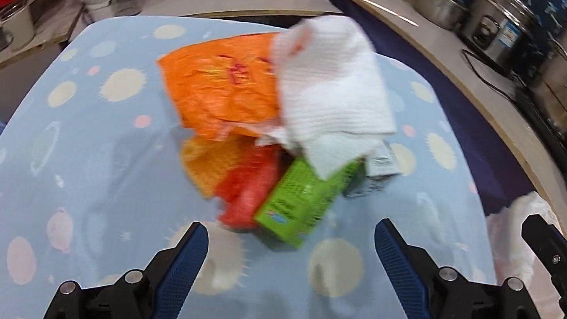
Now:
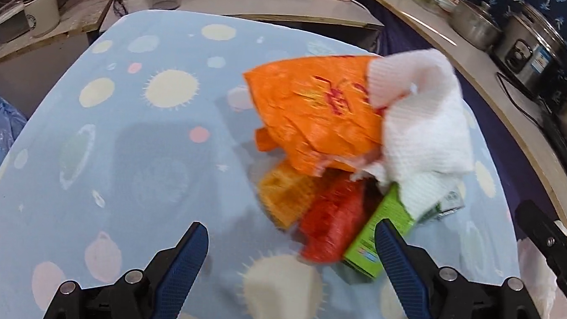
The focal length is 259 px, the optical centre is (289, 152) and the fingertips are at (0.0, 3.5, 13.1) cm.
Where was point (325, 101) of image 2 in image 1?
[226, 74]
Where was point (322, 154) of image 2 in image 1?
[224, 121]
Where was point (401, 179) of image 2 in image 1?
[302, 139]
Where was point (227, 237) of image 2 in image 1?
[157, 205]
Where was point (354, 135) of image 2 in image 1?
[255, 102]
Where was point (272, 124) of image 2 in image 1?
[176, 99]
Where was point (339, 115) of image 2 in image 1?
[238, 85]
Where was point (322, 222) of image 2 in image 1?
[233, 187]
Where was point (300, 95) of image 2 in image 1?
[202, 72]
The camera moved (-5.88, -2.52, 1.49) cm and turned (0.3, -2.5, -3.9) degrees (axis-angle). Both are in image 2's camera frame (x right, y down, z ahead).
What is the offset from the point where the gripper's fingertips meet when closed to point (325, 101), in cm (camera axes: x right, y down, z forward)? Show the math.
In image 1: (226, 74)
Lens distortion: small
Without the rotation = (226, 74) rotated by (-0.3, 2.5, 3.9) degrees = (243, 73)
Disparity in x = 243 - 325 = -82 px
Pixels from centre = 243 - 289 = -46 px
Depth = (focal length * move right - pixels from centre * move ahead) / disparity = (259 * (-5.88) - (-46) * 1.49) / (-82) = (-1522.92 - (-68.54)) / (-82) = -1454.38 / (-82) = 17.7 cm
Right of the camera = (x - centre x) * depth / focal length = (325 - 289) * 17.7 / 259 = 2.5 cm
Down from the camera = (y - centre y) * depth / focal length = (101 - 152) * 17.7 / 259 = -3.5 cm
From the fingertips = (right, down, depth) - fingertips = (2.5, -3.5, 17.7) - (0.0, 3.5, 13.1) = (2.5, -7.0, 4.6) cm
Between the fingers? no
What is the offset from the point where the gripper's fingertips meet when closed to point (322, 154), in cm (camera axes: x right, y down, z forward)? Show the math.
In image 1: (224, 121)
Lens distortion: small
Without the rotation = (224, 121) rotated by (-0.3, 2.5, 3.9) degrees = (238, 119)
Disparity in x = 238 - 322 = -84 px
Pixels from centre = 238 - 289 = -51 px
Depth = (focal length * move right - pixels from centre * move ahead) / disparity = (259 * (-5.88) - (-51) * 1.49) / (-84) = (-1522.92 - (-75.99)) / (-84) = -1446.93 / (-84) = 17.2 cm
Right of the camera = (x - centre x) * depth / focal length = (322 - 289) * 17.2 / 259 = 2.2 cm
Down from the camera = (y - centre y) * depth / focal length = (154 - 152) * 17.2 / 259 = 0.1 cm
From the fingertips = (right, down, depth) - fingertips = (2.2, 0.1, 17.2) - (0.0, 3.5, 13.1) = (2.2, -3.4, 4.1) cm
Between the fingers? no
